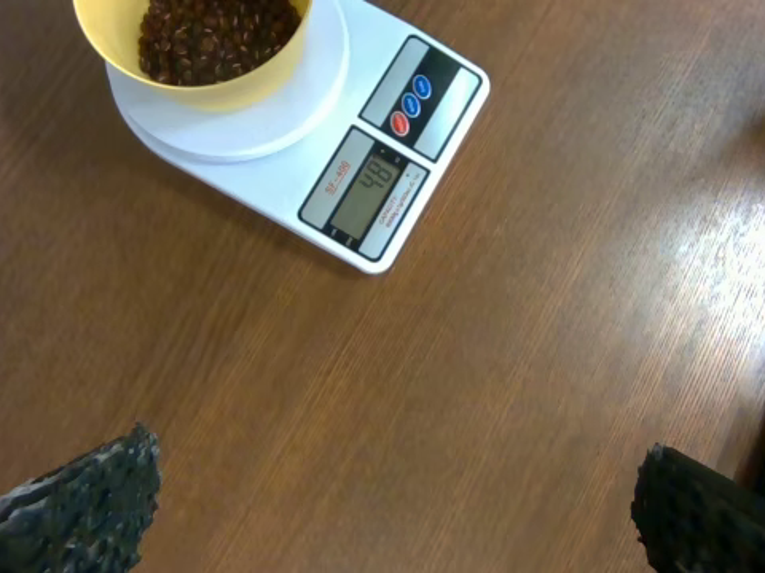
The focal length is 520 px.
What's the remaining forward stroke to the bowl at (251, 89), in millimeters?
216
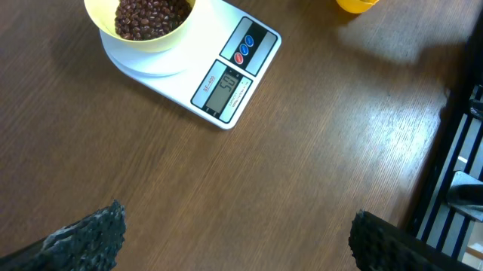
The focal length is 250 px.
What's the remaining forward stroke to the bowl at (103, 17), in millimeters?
228
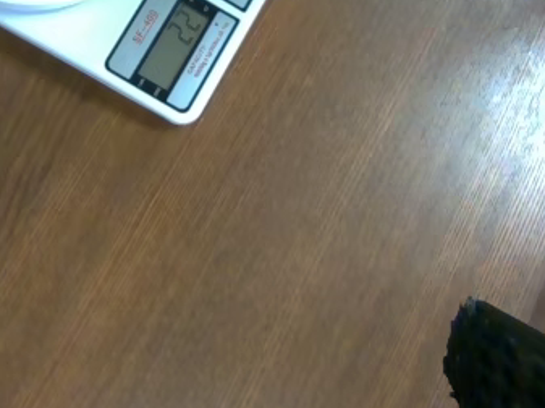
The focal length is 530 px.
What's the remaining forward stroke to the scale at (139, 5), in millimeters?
243
